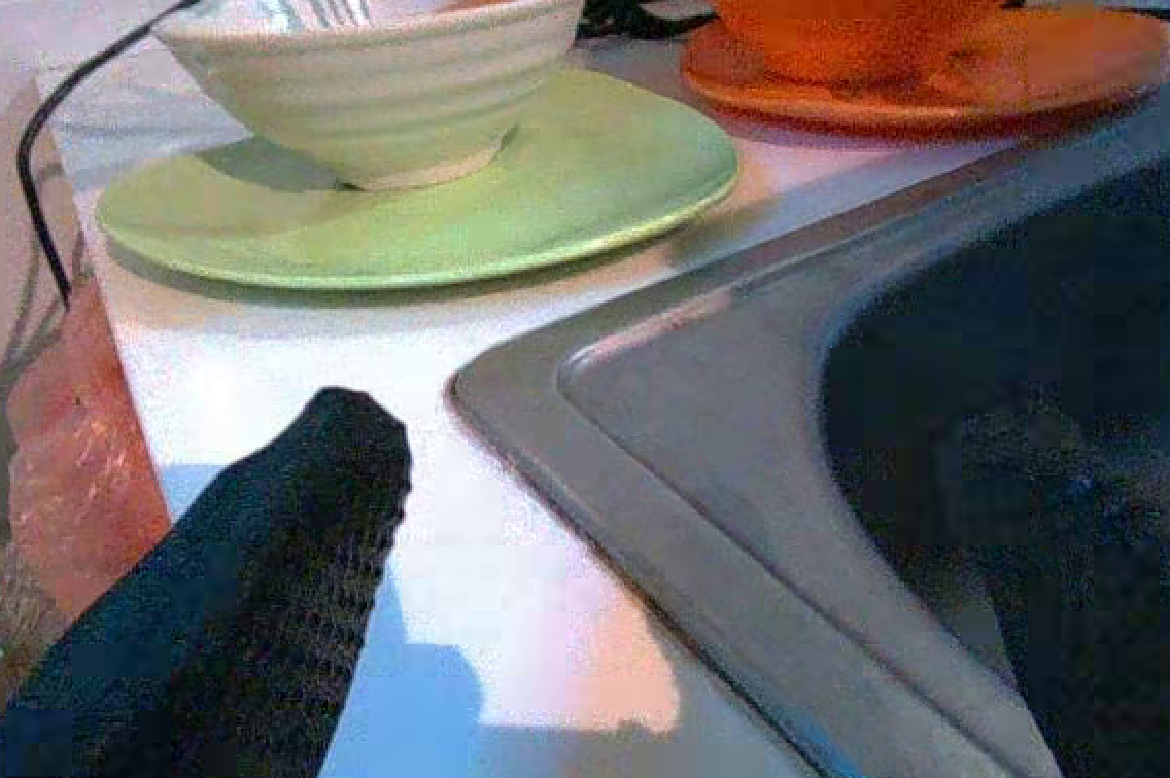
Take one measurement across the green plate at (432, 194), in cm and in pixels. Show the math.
True size ~ 21.1 cm
Edges: (143, 256), (723, 132)
Apparent size = sqrt((723 - 143)**2 + (256 - 132)**2) = 593 px
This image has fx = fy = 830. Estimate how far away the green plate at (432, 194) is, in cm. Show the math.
Depth = focal length * true size / apparent size = 830 * 21.1 / 593 = 29.5 cm
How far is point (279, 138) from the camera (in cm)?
29.5
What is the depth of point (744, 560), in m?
0.15
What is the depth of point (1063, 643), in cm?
7.8
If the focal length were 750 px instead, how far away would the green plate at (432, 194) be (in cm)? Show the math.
Depth = focal length * true size / apparent size = 750 * 21.1 / 593 = 26.7 cm
